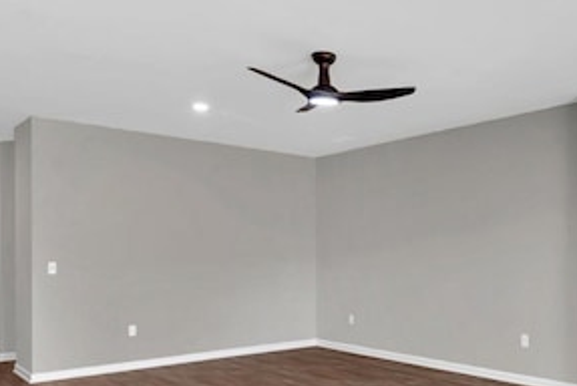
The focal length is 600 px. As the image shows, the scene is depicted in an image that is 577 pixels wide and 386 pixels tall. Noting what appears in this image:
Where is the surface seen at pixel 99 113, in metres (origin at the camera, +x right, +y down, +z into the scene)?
(-1.73, -0.73, 6.51)

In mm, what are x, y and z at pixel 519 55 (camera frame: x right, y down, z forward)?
(1606, -962, 4039)

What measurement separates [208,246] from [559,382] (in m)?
4.44

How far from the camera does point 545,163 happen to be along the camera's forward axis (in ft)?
17.7

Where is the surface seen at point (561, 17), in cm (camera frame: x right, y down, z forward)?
(159, -103, 336)

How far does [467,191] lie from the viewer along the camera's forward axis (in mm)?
6204

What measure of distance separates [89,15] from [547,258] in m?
4.10

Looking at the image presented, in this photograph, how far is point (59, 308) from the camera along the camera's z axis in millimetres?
6695

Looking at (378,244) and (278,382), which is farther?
(378,244)

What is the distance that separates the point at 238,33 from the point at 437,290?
3716 millimetres

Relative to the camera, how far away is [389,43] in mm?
4018

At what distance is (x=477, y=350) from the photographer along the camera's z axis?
5892 mm

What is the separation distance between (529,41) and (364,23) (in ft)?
3.55

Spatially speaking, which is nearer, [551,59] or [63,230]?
[551,59]

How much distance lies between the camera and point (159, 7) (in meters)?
3.70

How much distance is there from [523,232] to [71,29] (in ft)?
13.2

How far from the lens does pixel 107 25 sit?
4033 mm

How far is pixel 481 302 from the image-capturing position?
19.4 ft

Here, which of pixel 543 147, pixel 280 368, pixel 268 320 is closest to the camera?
pixel 543 147

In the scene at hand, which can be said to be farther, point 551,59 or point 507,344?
point 507,344

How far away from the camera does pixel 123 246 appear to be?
7.14 meters

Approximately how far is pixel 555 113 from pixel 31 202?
5.20 metres

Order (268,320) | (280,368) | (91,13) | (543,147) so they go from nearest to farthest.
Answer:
1. (91,13)
2. (543,147)
3. (280,368)
4. (268,320)
